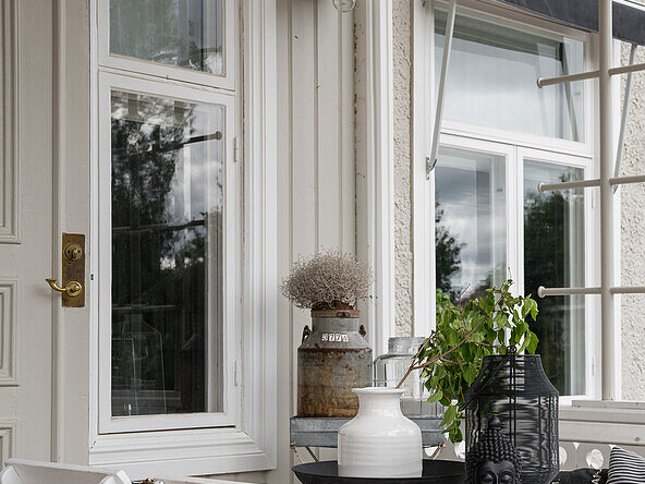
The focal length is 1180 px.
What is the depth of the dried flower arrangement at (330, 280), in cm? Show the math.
Edges: (281, 283), (370, 281)
True size ≈ 34.6 cm
Size in the image = √((370 - 281)² + (283 - 281)²) = 89 px
Distance = focal length × true size / size in the image = 1180 × 34.6 / 89 = 458.7 cm
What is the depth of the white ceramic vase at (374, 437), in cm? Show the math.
Edges: (379, 387), (379, 478)
True size ≈ 25.3 cm
Size in the image = 478 - 387 = 91 px
Distance = focal length × true size / size in the image = 1180 × 25.3 / 91 = 328.1 cm
